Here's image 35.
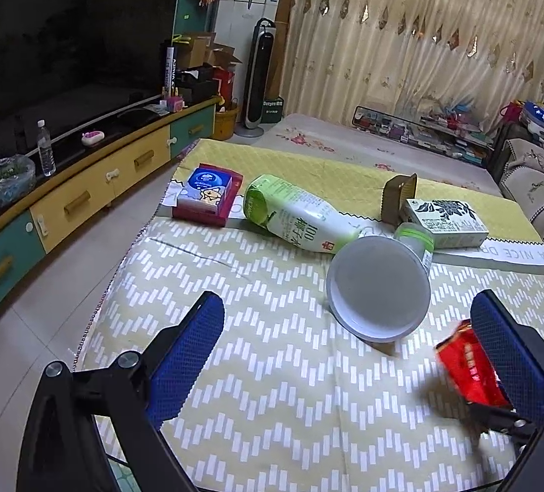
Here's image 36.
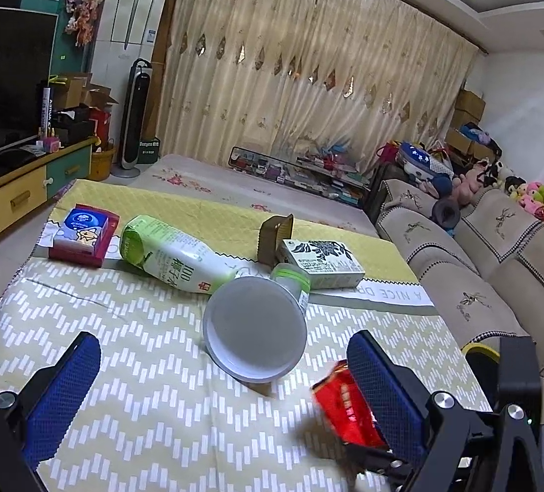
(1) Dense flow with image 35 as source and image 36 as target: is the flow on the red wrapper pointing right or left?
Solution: left
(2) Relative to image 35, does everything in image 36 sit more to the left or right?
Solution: left
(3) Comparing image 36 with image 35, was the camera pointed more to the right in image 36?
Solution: yes
